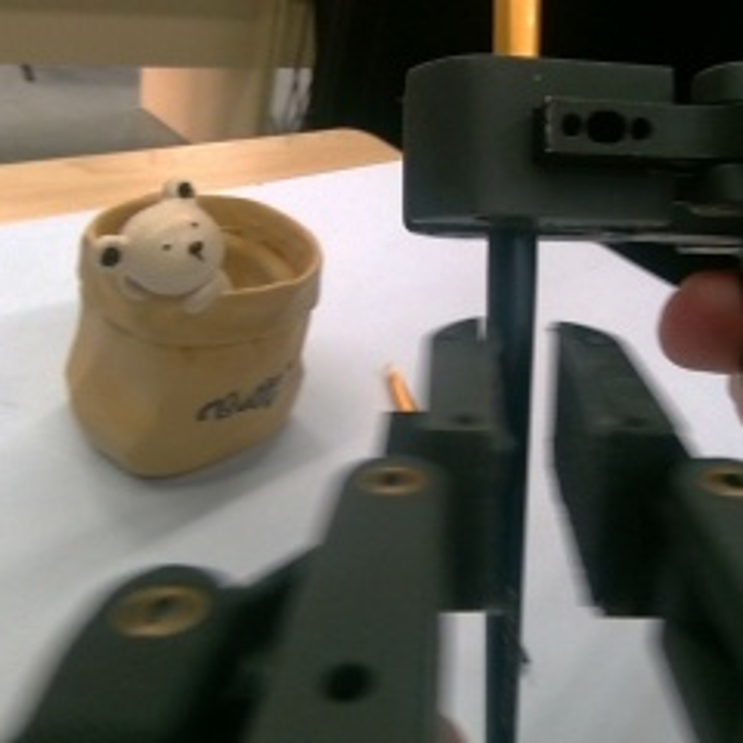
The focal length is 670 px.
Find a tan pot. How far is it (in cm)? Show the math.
Pixel: (184, 379)
Opposite edges: (81, 323), (302, 350)
Apparent span = √((302 - 81)² + (350 - 323)²) = 223 px
Real span ≈ 7.2 cm
Depth = focal length × real span / apparent span = 670 × 7.2 / 223 = 21.6 cm
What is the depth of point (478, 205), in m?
0.08
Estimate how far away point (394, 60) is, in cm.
124.0
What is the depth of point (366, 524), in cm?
6.2
